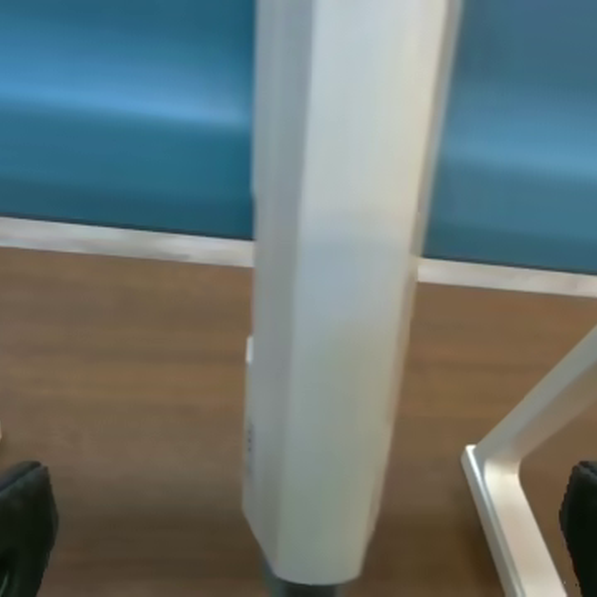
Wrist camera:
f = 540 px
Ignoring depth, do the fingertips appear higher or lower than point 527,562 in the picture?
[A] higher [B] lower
[A] higher
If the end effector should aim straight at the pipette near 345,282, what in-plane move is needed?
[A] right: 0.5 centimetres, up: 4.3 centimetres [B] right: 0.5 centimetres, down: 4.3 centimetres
[A] right: 0.5 centimetres, up: 4.3 centimetres
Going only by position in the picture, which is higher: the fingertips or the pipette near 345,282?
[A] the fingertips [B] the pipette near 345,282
[B] the pipette near 345,282
